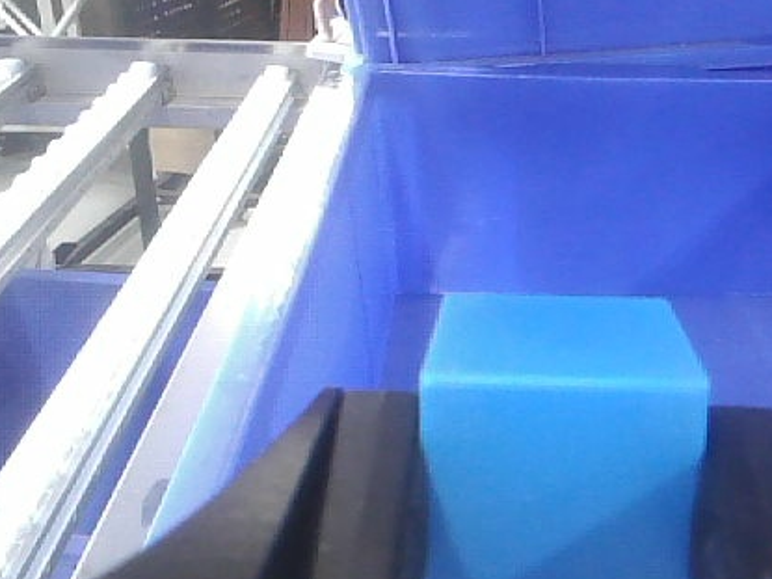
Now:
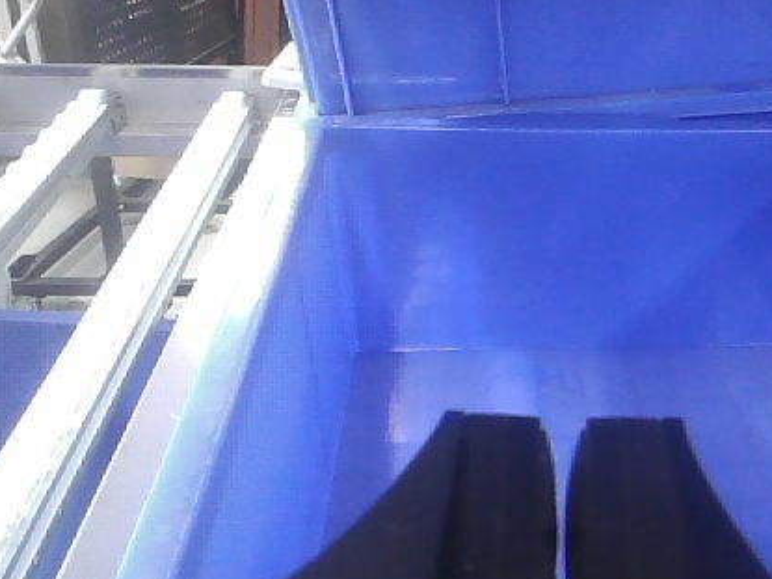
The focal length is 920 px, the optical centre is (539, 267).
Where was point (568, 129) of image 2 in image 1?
[602, 79]
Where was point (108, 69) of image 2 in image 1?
[159, 43]
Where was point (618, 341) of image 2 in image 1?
[647, 289]
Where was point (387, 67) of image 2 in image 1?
[433, 20]
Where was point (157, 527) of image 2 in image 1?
[239, 377]
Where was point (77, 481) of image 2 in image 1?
[138, 404]
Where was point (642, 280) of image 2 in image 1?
[671, 228]
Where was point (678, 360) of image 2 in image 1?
[704, 307]
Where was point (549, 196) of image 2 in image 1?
[584, 144]
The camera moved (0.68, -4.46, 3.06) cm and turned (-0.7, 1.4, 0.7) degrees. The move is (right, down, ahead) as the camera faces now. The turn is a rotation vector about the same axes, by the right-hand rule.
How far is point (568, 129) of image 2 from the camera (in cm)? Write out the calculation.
Match in image 1: (602, 79)
Lens distortion: small
With the camera's turn undone = (602, 79) rotated by (0.7, -1.4, -0.7) degrees = (577, 67)
Disparity in y = 67 − 129 = -62 px
Pixels from centre = 67 − 267 = -200 px
Depth = (focal length × move down − pixels from centre × move ahead) ÷ disparity = (920 × (-4.46) − (-200) × 3.06) ÷ (-62) = (-4103.2 − (-612)) ÷ (-62) = -3491.2 ÷ (-62) = 56.3 cm
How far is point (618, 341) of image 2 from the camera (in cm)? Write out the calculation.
Match in image 1: (647, 289)
Lens distortion: small
With the camera's turn undone = (647, 289) rotated by (0.7, -1.4, -0.7) degrees = (624, 277)
Disparity in y = 277 − 341 = -64 px
Pixels from centre = 277 − 267 = 10 px
Depth = (focal length × move down − pixels from centre × move ahead) ÷ disparity = (920 × (-4.46) − 10 × 3.06) ÷ (-64) = (-4103.2 − 30.6) ÷ (-64) = -4133.8 ÷ (-64) = 64.6 cm
